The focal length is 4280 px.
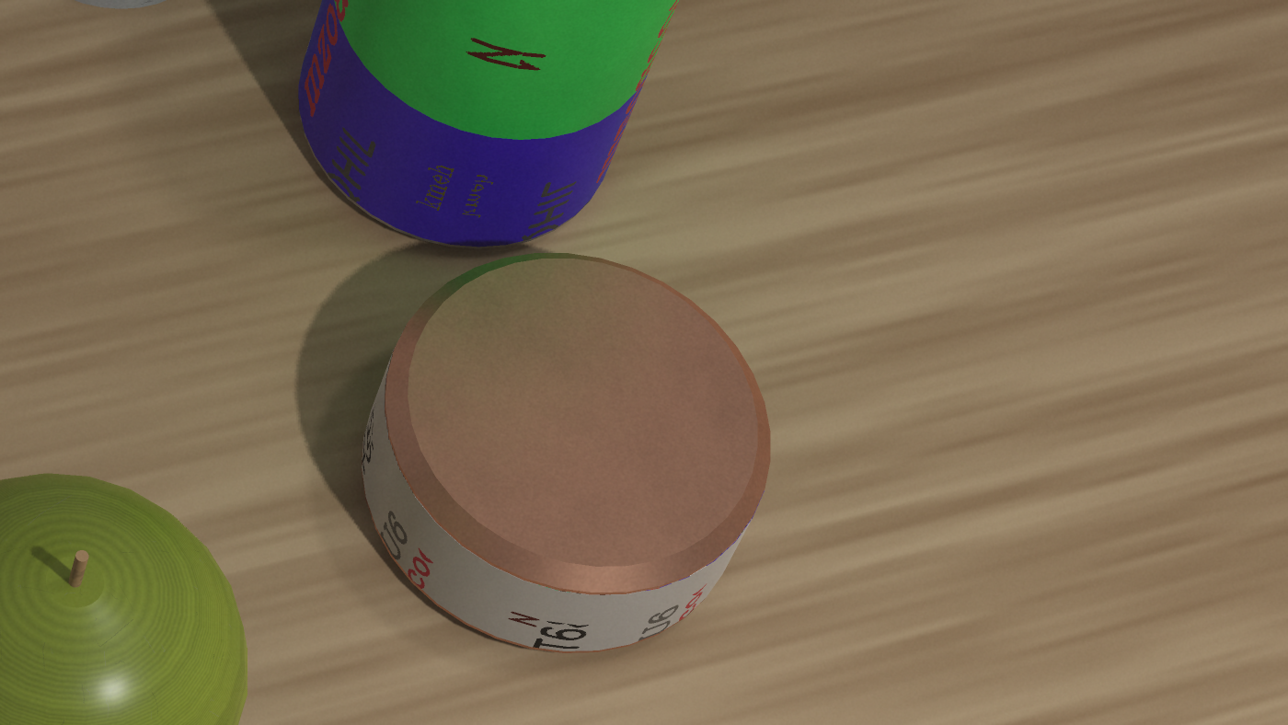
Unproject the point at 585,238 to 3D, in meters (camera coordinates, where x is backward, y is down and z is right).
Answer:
(-0.982, -0.028, -0.013)

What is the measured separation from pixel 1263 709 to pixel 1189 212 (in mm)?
134

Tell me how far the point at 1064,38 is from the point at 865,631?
18.3 cm

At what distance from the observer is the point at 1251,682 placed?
96.2 centimetres

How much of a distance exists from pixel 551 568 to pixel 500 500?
0.02 metres

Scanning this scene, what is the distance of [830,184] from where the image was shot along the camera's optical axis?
1.01 meters

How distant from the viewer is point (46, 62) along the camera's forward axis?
97.1 cm

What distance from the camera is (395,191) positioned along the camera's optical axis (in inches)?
37.58

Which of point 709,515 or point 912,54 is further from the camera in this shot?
point 912,54

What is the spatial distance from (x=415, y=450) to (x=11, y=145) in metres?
0.13

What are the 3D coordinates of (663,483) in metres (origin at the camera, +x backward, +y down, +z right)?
(-0.910, 0.026, 0.004)

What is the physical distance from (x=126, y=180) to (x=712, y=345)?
13.9cm

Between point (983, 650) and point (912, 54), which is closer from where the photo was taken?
point (983, 650)

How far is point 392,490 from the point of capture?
90.8 cm

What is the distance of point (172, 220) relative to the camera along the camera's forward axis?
95.7 centimetres

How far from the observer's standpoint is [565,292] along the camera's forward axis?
92.9cm

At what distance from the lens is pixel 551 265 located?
93.2 centimetres

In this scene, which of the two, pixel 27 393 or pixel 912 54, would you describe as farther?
pixel 912 54

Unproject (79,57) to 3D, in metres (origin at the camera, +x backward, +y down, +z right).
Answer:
(-0.974, -0.069, -0.128)

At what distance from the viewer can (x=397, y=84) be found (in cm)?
92.7
